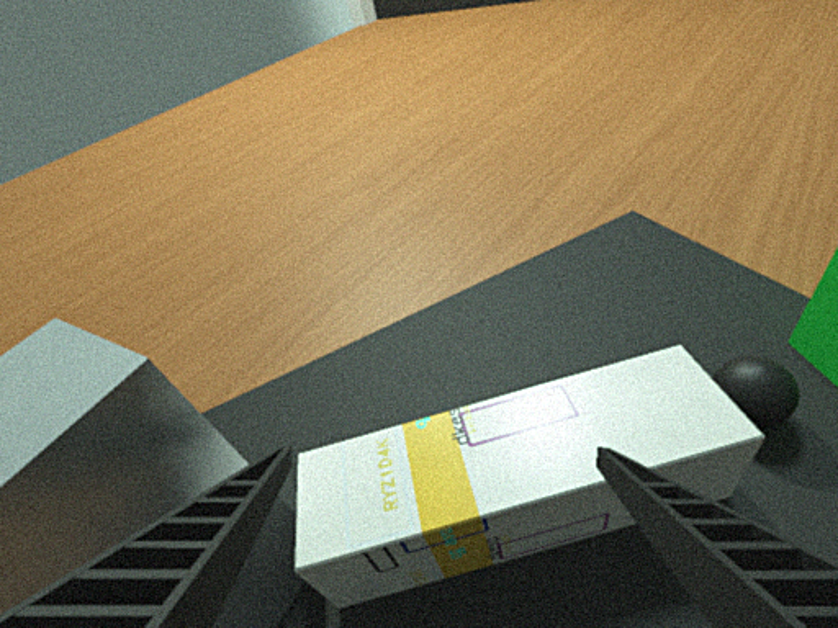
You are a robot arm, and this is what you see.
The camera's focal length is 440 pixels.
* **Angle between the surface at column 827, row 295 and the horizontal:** 90 deg
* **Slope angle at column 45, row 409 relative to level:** 0 deg
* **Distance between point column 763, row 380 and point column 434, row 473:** 136 mm
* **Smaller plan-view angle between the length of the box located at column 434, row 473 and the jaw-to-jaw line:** 10 deg
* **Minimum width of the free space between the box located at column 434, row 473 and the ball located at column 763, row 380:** 15 mm
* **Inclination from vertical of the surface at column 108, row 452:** 0 deg
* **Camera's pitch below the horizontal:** 41 deg
